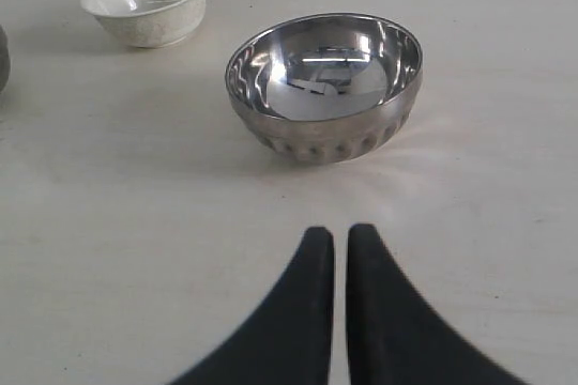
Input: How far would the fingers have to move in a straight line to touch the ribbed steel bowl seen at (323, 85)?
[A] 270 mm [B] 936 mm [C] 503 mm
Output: [A] 270 mm
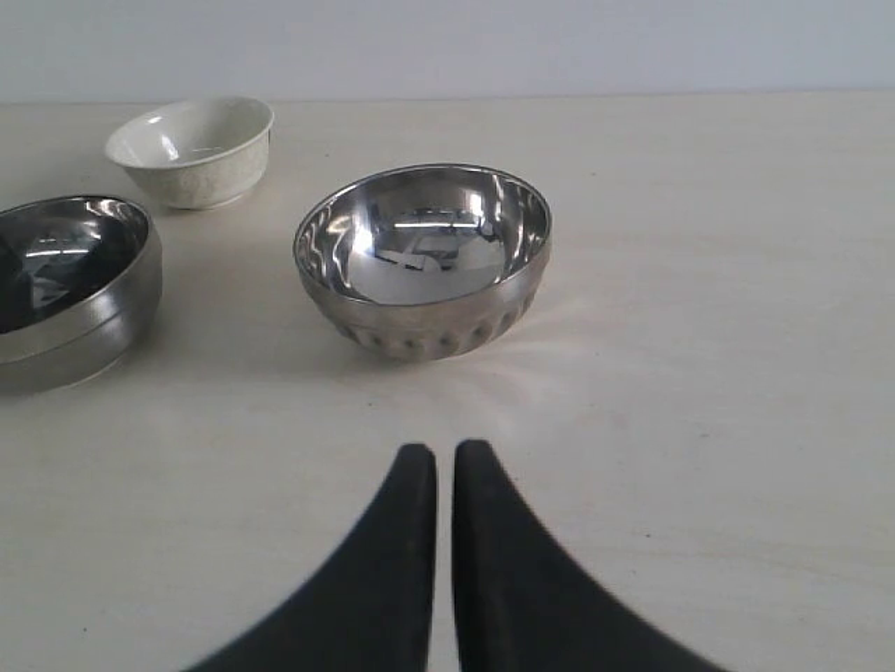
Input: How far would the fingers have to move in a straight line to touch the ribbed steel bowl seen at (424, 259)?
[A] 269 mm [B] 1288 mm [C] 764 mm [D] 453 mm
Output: [A] 269 mm
